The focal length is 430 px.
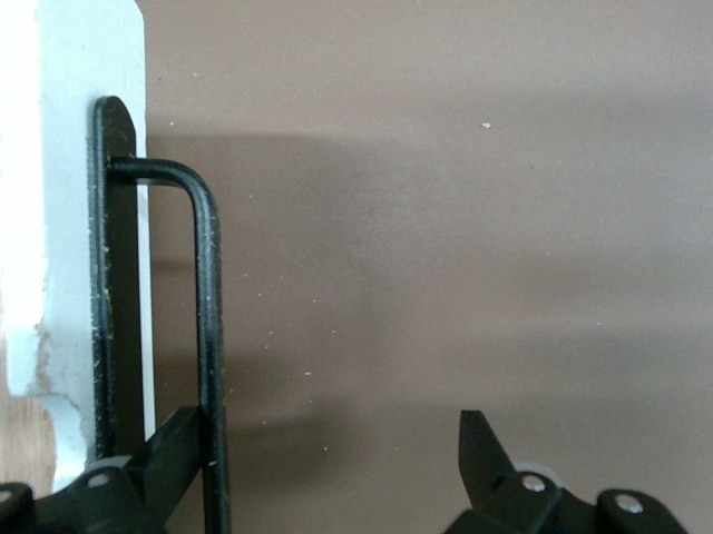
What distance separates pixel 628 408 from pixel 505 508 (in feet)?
0.909

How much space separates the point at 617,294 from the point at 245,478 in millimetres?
292

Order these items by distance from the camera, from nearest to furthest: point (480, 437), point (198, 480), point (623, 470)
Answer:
point (480, 437) < point (198, 480) < point (623, 470)

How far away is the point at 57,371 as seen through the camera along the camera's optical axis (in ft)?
0.390

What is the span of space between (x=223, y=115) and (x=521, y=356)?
265 millimetres

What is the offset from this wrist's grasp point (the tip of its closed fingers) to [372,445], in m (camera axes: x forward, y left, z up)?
(0.129, -0.019, -0.056)

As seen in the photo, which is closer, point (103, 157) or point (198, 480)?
point (103, 157)

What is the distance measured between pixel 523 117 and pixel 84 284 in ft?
0.961

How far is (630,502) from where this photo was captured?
0.312ft

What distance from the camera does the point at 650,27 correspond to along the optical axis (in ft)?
1.050

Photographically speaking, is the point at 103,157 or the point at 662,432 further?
the point at 662,432

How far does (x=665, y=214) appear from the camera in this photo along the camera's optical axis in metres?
0.318

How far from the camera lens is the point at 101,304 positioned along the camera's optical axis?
134 millimetres

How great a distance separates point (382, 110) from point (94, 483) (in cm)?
26.8

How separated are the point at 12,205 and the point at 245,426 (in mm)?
211

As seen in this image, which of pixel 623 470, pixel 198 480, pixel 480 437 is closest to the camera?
pixel 480 437

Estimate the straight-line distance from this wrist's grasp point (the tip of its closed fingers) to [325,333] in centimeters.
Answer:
13.0

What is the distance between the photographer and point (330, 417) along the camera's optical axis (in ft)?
0.956

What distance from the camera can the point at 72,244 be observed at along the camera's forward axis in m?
0.126

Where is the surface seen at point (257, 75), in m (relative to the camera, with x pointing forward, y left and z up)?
(0.292, 0.069, 0.134)

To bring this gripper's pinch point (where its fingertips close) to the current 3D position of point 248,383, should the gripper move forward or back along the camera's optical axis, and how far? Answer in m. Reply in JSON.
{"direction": "forward", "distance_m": 0.122}

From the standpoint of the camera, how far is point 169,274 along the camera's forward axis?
28.3 cm

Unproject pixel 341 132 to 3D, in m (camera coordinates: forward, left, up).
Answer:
(0.296, 0.013, 0.096)

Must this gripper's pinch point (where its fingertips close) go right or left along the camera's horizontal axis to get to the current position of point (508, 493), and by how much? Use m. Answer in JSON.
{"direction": "right", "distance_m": 0.046}

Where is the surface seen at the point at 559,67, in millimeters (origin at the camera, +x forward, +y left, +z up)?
(313, -146, 150)

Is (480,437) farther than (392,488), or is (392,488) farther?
(392,488)

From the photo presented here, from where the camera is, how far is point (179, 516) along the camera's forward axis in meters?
0.281
